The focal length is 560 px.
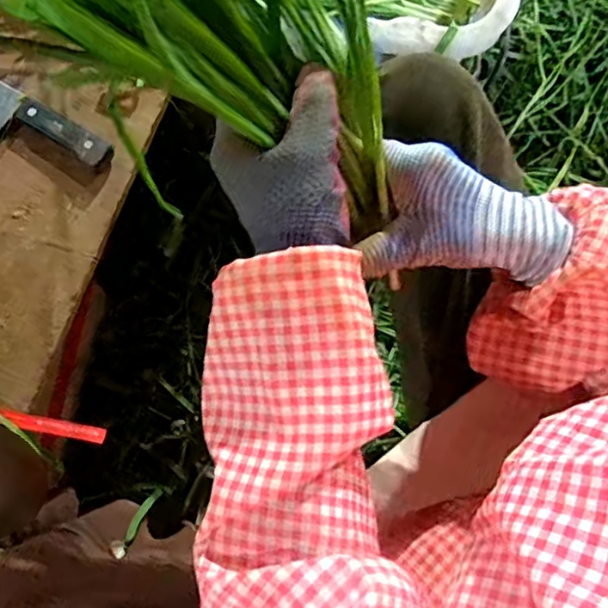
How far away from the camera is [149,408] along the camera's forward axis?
69.2 cm

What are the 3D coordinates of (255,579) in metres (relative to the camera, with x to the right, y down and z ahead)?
(-0.024, 0.129, 0.267)

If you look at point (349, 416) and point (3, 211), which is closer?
point (349, 416)

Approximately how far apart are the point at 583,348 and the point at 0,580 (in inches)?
15.93

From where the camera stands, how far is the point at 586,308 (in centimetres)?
35.8

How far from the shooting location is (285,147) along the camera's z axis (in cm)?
29.3

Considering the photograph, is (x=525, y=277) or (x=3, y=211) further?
(x=3, y=211)

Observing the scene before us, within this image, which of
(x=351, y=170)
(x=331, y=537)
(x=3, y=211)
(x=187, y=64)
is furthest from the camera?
(x=3, y=211)

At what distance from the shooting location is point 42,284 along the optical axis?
458 millimetres

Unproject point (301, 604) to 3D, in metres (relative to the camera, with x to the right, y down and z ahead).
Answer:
(-0.002, 0.137, 0.261)

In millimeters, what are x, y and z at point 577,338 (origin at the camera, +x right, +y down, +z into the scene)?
(170, 21, 370)

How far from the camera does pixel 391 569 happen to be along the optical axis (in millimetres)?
273

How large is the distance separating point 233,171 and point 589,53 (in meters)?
0.690

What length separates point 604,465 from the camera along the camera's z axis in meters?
0.247

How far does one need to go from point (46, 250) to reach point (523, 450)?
1.279 ft

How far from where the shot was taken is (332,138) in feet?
0.982

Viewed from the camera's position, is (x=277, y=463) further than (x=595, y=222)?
No

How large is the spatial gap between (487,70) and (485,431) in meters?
0.577

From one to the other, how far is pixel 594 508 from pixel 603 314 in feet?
0.494

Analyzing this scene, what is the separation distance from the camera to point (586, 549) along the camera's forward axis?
233 millimetres

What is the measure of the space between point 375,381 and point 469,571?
10.2 centimetres

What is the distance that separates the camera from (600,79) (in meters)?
0.787

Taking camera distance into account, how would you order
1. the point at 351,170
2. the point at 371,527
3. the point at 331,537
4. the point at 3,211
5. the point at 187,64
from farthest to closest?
the point at 3,211, the point at 351,170, the point at 371,527, the point at 331,537, the point at 187,64
